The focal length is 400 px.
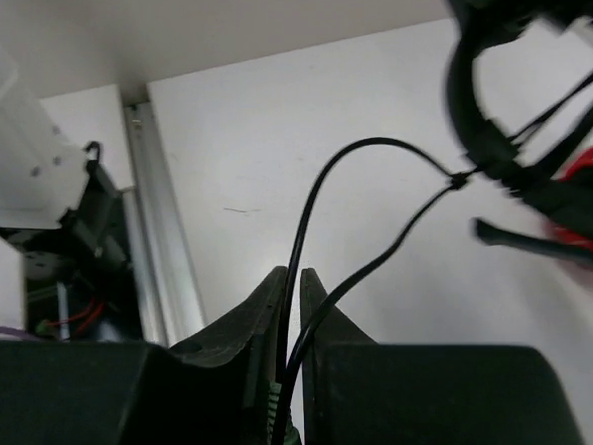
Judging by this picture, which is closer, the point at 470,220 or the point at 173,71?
the point at 470,220

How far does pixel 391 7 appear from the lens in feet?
2.026

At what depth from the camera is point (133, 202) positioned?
47.2cm

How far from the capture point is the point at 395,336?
38.7 cm

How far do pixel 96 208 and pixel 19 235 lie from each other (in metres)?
0.054

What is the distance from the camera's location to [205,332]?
0.086 metres

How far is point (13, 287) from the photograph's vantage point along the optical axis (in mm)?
414

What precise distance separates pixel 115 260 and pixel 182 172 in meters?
0.146

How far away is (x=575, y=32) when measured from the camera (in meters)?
0.648

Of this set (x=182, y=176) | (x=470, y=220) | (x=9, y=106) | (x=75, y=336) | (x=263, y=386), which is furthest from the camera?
(x=182, y=176)

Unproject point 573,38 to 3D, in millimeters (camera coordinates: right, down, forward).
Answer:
(464, -308, 642)

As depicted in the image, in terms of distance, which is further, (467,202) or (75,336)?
(467,202)

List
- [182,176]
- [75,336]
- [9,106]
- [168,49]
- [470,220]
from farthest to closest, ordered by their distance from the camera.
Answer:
1. [168,49]
2. [182,176]
3. [470,220]
4. [75,336]
5. [9,106]

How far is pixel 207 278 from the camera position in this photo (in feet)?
1.383

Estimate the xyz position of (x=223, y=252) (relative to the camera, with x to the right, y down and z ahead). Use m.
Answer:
(-0.081, 0.033, 0.438)

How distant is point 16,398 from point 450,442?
3.4 centimetres

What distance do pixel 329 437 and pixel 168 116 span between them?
57.1 centimetres

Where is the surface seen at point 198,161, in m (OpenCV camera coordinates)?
(-0.123, -0.077, 0.505)

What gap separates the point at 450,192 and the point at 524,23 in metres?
0.304

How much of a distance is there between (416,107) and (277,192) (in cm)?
24.4

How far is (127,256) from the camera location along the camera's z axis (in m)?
0.433

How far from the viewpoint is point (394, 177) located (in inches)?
19.34

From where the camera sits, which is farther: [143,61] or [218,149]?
[143,61]
